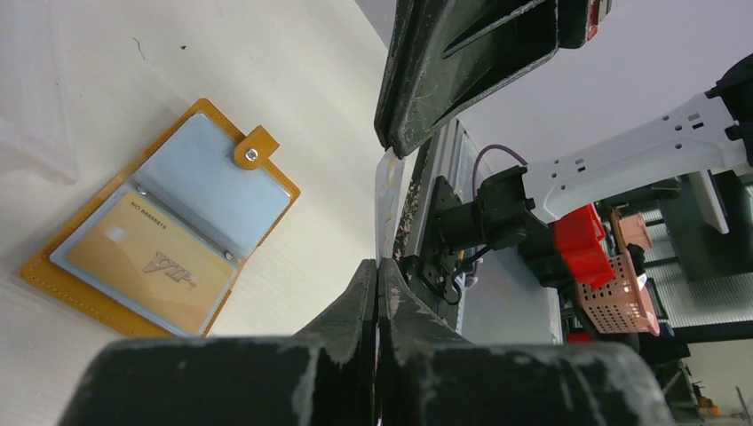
Input: Quick check: width of the gold credit card? In centimetres, please. Tell me briefly.
Output: Around 5.4 cm, I'd say.
Input: How long is the gold credit card in reality? In centimetres, please. Tell me briefly.
Output: Approximately 8.6 cm.
Input: What distance is the gold credit card from the camera at? In centimetres, please. Answer in a sentence.
Output: The gold credit card sits about 23.0 cm away.
